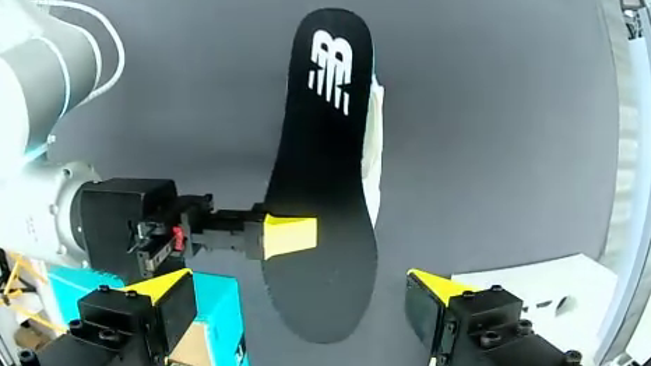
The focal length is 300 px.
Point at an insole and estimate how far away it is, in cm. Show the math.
Location: (322, 285)
Endpoints: (271, 176), (361, 176)
Apparent size = 361 - 271 = 90 px
Real size ≈ 6.2 cm
Distance = focal length × real size / apparent size = 300 × 6.2 / 90 = 20.7 cm
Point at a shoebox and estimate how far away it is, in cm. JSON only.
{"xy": [213, 355], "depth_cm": 37.5}
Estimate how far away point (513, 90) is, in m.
0.423
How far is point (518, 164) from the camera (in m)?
0.435
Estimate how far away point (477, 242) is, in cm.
45.9
